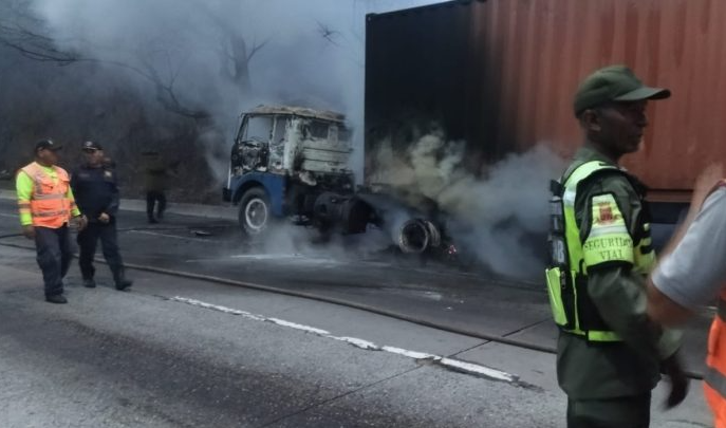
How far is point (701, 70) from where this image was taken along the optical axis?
229 inches

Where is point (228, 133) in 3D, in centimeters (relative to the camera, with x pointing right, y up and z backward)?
(-324, 194, -1608)

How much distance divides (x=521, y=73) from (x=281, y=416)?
197 inches

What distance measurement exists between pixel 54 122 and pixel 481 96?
22.1 metres

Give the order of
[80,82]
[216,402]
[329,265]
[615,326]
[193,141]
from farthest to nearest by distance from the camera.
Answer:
[80,82] → [193,141] → [329,265] → [216,402] → [615,326]

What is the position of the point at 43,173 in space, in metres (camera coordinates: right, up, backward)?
(-2.82, 0.35, -5.89)

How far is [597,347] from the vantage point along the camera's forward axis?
67.0 inches

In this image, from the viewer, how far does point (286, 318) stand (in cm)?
528

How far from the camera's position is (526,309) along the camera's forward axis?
19.0 ft

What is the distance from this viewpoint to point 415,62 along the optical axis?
8102 millimetres

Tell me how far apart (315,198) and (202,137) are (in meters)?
9.98

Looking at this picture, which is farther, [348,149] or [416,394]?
[348,149]

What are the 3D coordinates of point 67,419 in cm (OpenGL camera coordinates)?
(-147, -102, -331)

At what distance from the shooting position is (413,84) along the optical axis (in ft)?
26.8

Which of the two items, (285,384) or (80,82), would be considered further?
(80,82)

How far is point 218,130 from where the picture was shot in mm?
16578

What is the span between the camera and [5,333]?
4.81 m

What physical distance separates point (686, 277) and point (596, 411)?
58 centimetres

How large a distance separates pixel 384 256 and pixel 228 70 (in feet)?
22.4

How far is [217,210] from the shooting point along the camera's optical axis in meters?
15.6

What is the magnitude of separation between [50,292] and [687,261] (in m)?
5.63

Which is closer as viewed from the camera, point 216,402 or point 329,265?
point 216,402

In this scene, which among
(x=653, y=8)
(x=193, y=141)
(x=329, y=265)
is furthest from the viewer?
(x=193, y=141)
